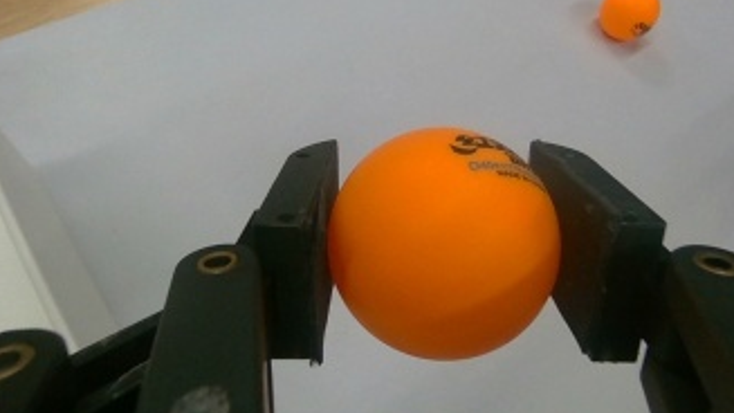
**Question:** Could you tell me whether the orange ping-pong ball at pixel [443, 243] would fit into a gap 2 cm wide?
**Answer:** no

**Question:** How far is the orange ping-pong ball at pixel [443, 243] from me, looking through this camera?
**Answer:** It's about 0.078 m away.

